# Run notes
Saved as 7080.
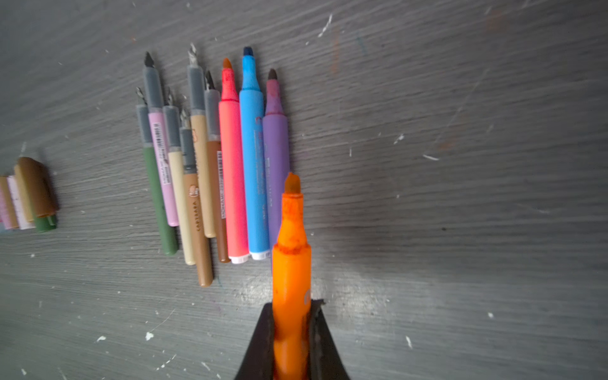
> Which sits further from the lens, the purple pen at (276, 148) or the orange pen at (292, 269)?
The purple pen
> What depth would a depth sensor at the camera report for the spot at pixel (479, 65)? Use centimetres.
10.0 cm
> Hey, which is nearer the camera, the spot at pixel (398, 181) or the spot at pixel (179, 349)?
The spot at pixel (398, 181)
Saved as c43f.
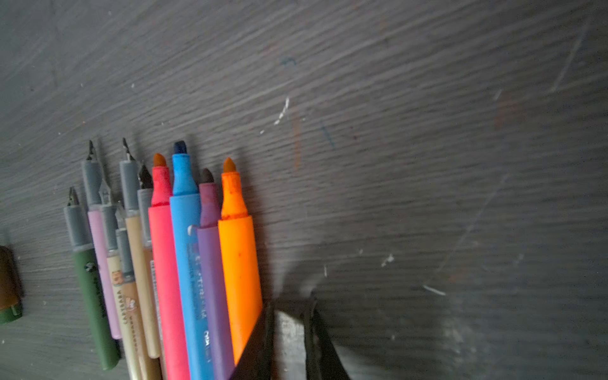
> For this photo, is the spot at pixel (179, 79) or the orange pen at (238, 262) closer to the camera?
The orange pen at (238, 262)
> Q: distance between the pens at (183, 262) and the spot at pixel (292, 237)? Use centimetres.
5.2 cm
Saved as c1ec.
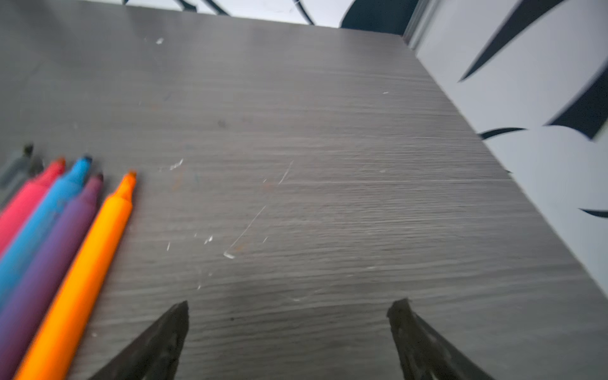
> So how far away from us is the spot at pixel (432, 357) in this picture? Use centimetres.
6.7 cm
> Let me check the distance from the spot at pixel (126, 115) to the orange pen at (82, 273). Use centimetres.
15.7 cm
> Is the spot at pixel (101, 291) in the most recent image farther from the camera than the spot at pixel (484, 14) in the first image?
Yes
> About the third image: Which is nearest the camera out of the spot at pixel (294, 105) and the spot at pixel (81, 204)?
The spot at pixel (81, 204)
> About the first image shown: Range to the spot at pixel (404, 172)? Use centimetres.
11.5 cm
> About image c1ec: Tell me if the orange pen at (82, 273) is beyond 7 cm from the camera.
Yes
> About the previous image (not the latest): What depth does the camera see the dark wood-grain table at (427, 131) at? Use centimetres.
7.5 cm
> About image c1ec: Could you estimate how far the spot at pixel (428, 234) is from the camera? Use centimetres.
18.2 cm
